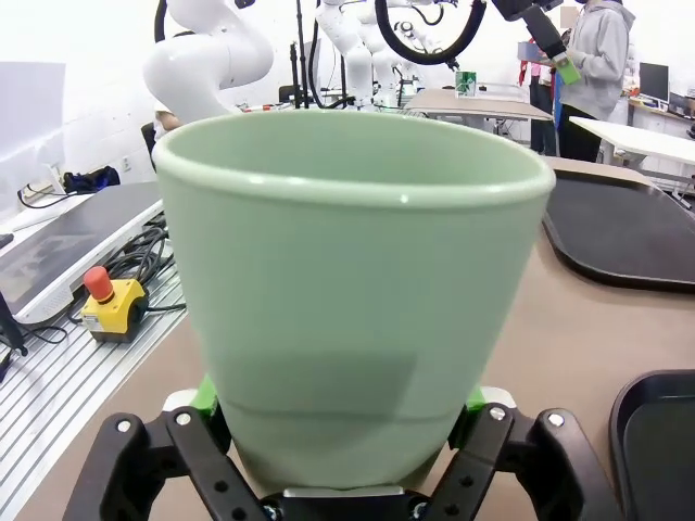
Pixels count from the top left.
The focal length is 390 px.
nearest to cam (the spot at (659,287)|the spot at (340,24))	The spot at (659,287).
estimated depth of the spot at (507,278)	69 mm.
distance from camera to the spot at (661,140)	1048 mm.
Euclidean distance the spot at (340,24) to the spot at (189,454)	1809 mm.
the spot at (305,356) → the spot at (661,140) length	1593 mm.
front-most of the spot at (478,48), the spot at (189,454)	The spot at (189,454).
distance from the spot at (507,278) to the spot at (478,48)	4256 mm.
